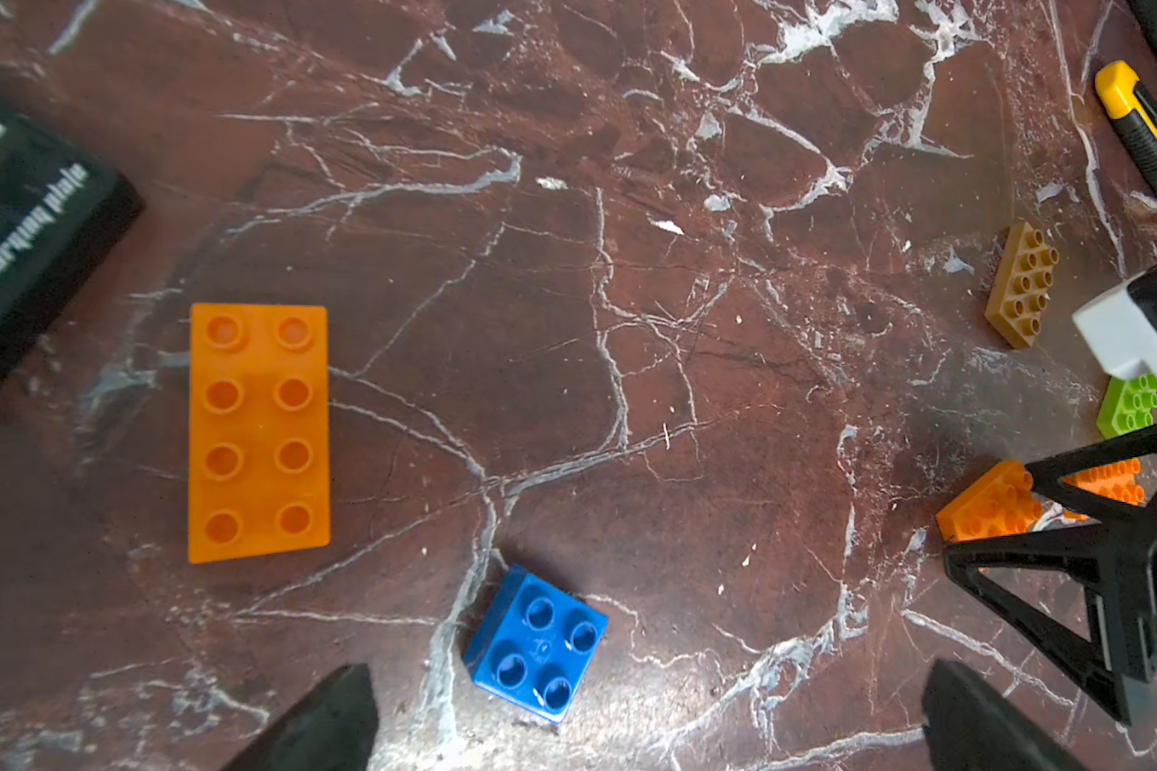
Q: Asked which side of the orange oblong brick at pixel [998, 509] the small blue lego brick at pixel [532, 648] is on, which answer would be a lie, left or right?
A: Right
Q: Moving the orange oblong brick at pixel [998, 509] and the small blue lego brick at pixel [532, 648] only sideways so that one eclipses the other as seen from the camera, which does the eclipsing, the small blue lego brick at pixel [532, 648] or the orange oblong brick at pixel [998, 509]?
A: The small blue lego brick
Q: Sorting the orange oblong brick at pixel [998, 509] and the small blue lego brick at pixel [532, 648] by pixel x in descending order, which comes first, the orange oblong brick at pixel [998, 509] or the small blue lego brick at pixel [532, 648]?
A: The orange oblong brick
